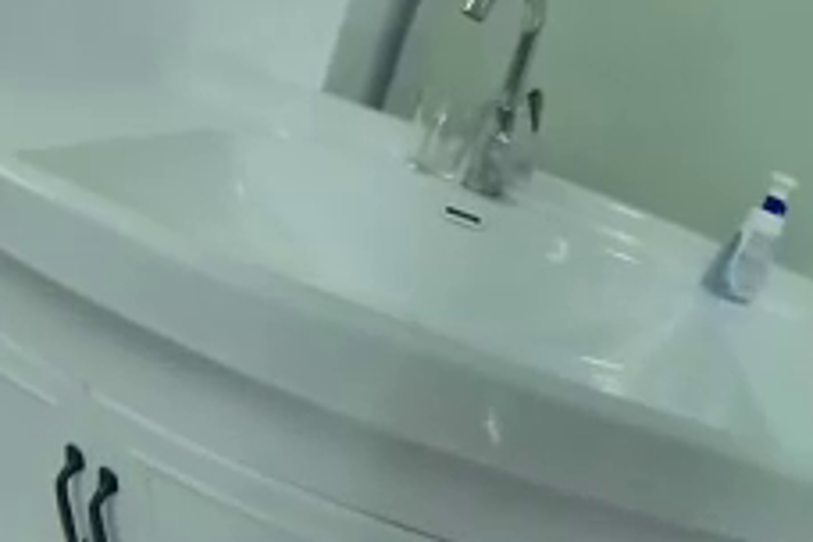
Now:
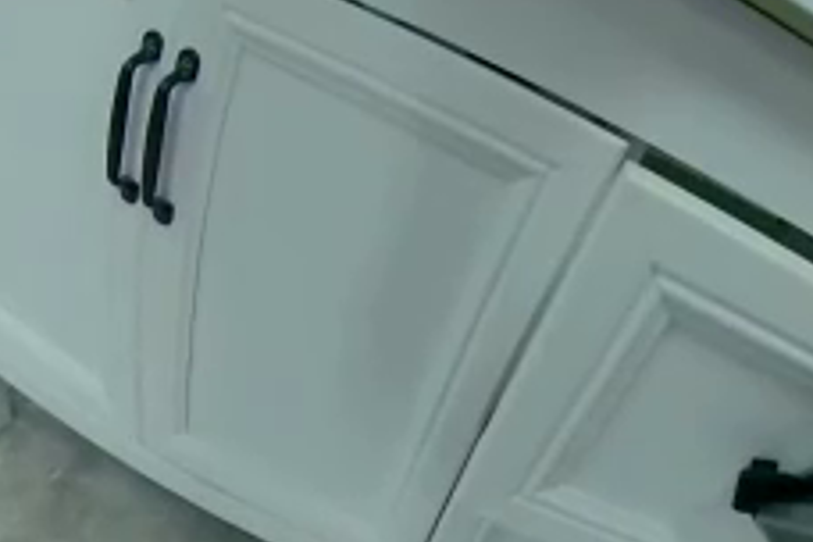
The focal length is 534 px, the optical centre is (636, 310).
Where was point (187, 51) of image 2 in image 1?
[104, 470]
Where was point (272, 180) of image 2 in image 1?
out of view
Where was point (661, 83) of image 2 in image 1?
[497, 521]
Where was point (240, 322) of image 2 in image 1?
out of view
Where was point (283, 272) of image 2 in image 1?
out of view
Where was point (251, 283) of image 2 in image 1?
out of view
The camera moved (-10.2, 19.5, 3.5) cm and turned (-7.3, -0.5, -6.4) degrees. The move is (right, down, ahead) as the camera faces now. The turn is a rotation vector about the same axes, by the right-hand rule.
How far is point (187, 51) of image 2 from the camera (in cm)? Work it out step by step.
Same point in image 1: (104, 470)
Lens distortion: too large to triangulate
Estimated depth ≈ 25.5 cm
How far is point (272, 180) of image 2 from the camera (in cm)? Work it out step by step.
Same point in image 1: out of view, so can't triangulate
Estimated depth ≈ 29.7 cm
